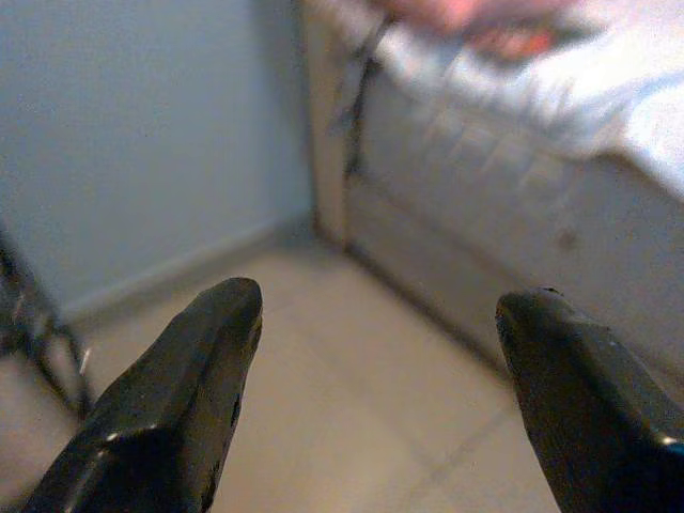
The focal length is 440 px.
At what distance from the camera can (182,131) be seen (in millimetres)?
898

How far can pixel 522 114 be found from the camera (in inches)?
25.10

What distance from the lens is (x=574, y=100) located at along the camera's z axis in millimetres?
589

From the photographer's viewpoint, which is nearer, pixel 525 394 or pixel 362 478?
pixel 525 394

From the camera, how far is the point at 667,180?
1.605ft

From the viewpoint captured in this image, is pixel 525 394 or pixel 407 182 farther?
pixel 407 182

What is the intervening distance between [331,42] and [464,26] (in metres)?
0.24

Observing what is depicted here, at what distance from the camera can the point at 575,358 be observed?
69 millimetres

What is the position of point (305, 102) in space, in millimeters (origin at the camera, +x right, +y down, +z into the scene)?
(-98, -365, 1027)

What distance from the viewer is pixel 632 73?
1.950ft

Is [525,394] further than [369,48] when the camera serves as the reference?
No

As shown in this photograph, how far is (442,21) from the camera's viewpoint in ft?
2.31

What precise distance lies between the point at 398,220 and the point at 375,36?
366 mm

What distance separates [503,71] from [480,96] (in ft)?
0.16

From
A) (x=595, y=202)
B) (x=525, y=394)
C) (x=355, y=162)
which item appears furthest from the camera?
(x=355, y=162)

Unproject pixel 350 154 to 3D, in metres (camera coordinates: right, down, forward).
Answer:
(0.008, -0.235, 1.005)

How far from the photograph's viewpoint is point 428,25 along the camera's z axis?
74.9cm

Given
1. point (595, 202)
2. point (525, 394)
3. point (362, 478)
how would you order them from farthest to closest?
point (362, 478)
point (595, 202)
point (525, 394)

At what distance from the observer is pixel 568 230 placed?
632 millimetres

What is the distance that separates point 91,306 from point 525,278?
0.91 meters

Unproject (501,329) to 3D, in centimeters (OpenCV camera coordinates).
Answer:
(3.7, 1.7, 10.2)

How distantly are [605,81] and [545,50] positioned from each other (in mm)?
126
